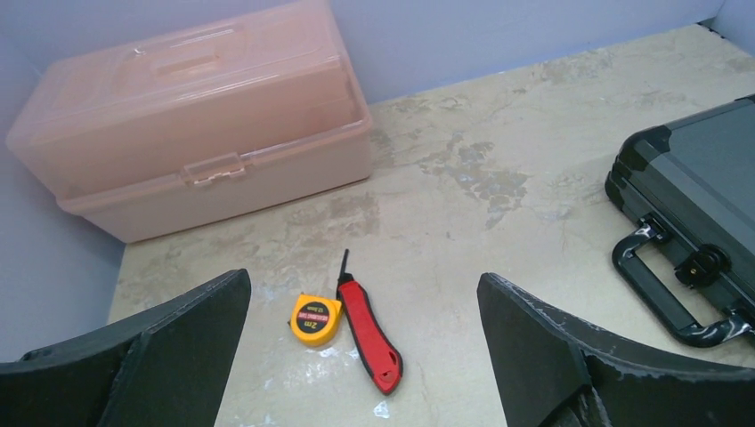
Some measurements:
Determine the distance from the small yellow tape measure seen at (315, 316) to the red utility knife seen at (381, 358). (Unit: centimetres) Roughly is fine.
10 centimeters
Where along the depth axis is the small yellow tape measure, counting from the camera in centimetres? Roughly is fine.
46 centimeters
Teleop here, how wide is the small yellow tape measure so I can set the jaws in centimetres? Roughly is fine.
6 centimeters
